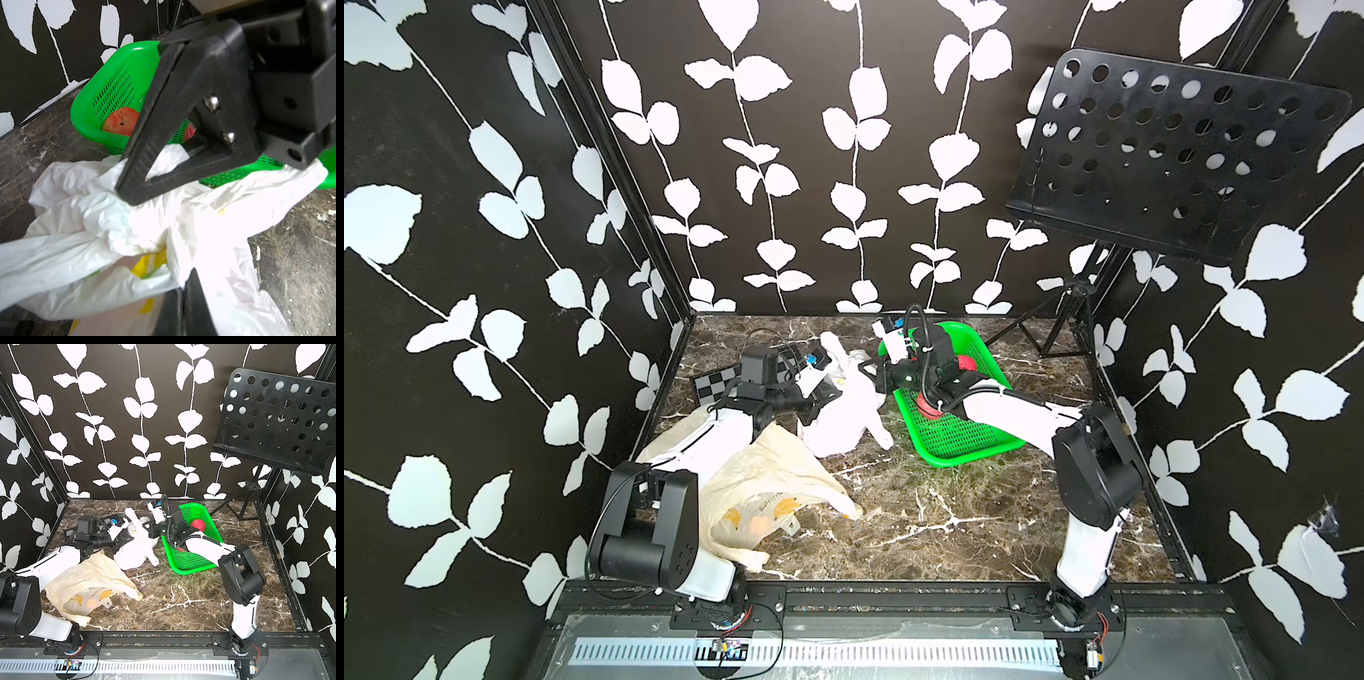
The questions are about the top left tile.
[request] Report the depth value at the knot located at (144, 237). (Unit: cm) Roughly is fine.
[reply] 9 cm.
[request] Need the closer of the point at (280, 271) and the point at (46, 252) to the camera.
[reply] The point at (46, 252).
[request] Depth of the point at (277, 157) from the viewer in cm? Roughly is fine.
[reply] 10 cm.
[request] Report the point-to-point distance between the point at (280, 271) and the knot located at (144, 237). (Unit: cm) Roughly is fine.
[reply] 23 cm.
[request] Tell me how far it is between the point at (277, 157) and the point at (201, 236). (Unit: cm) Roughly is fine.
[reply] 6 cm.
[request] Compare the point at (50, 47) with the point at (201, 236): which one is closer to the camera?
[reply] The point at (201, 236).
